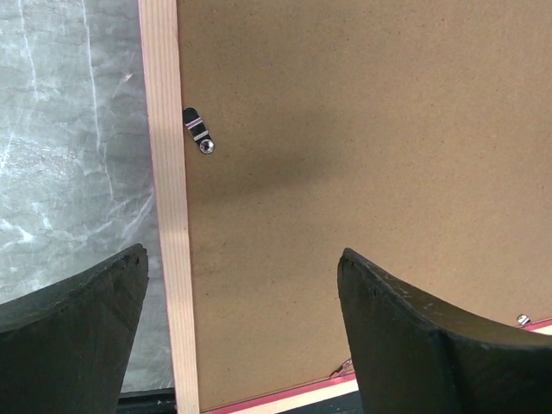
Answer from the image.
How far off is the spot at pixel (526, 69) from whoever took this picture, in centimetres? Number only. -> 22.7
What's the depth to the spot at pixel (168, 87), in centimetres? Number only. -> 16.1
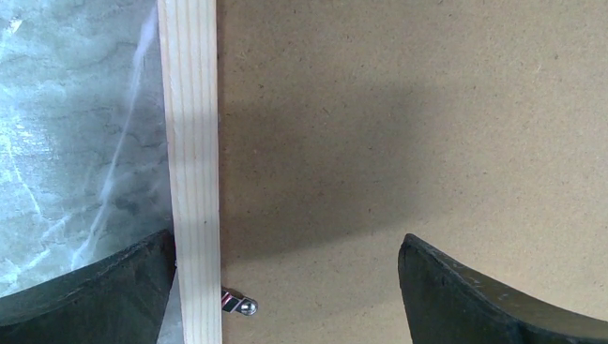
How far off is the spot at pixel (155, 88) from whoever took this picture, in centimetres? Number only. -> 12.8
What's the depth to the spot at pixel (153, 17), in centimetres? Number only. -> 11.9
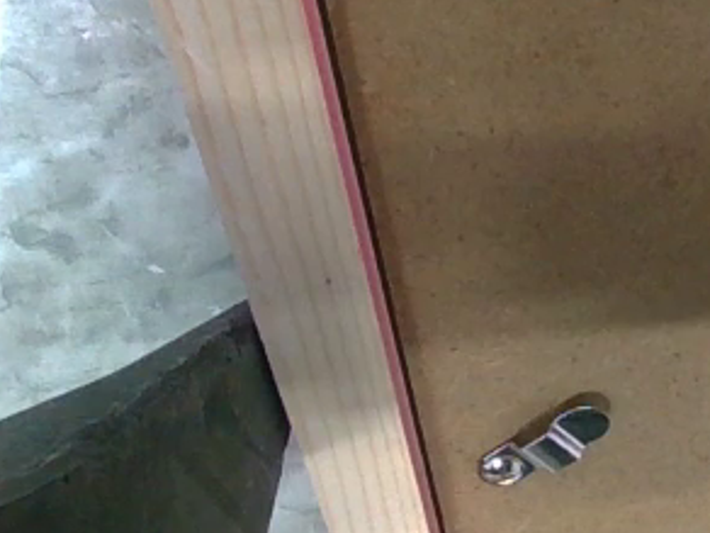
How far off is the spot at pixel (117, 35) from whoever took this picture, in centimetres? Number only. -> 13.1
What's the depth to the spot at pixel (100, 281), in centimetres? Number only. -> 15.6
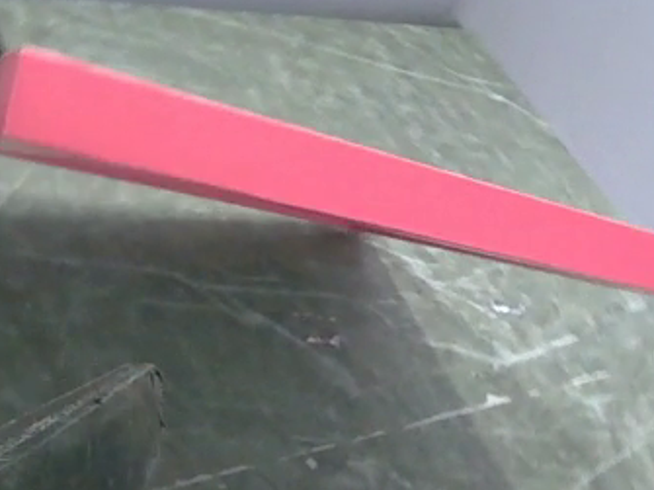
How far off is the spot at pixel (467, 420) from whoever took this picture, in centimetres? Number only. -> 60.7
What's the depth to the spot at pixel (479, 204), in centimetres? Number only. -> 24.3
